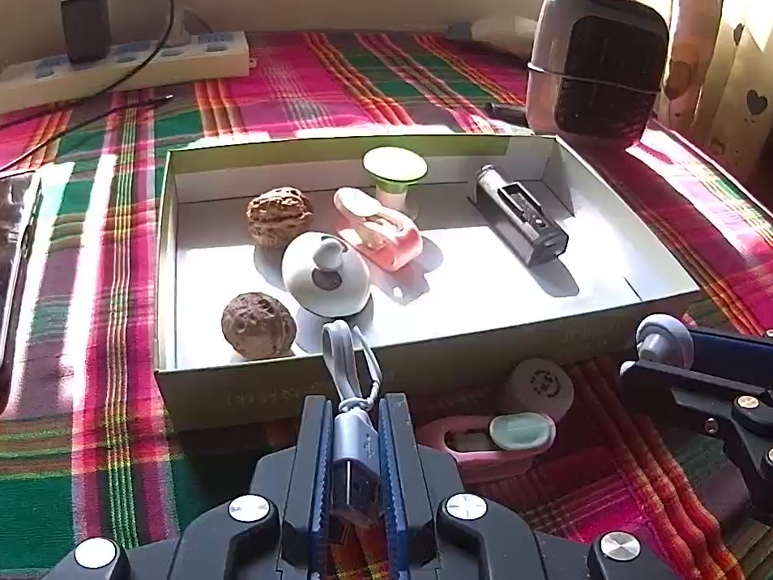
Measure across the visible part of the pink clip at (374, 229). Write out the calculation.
Physical span ≈ 4.8 cm
Endpoints: (335, 203), (416, 256)
Span in the image = √((416 - 335)² + (256 - 203)²) = 97 px
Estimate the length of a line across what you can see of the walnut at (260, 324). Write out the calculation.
Physical span ≈ 2.4 cm
Endpoints: (235, 349), (281, 304)
Span in the image = √((281 - 235)² + (349 - 304)²) = 64 px
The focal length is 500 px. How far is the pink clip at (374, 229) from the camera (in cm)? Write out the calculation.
Distance from the camera = focal length × physical span / span in the image = 500 × 4.8 / 97 = 24.7 cm
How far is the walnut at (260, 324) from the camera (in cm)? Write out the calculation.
Distance from the camera = focal length × physical span / span in the image = 500 × 2.4 / 64 = 18.8 cm
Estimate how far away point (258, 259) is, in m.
0.240
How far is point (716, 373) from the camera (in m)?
0.149
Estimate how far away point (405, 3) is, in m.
0.556
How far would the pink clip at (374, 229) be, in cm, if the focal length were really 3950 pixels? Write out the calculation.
Distance from the camera = focal length × physical span / span in the image = 3950 × 4.8 / 97 = 195.5 cm
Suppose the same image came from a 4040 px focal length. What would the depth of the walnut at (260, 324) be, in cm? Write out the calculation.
Distance from the camera = focal length × physical span / span in the image = 4040 × 2.4 / 64 = 151.5 cm
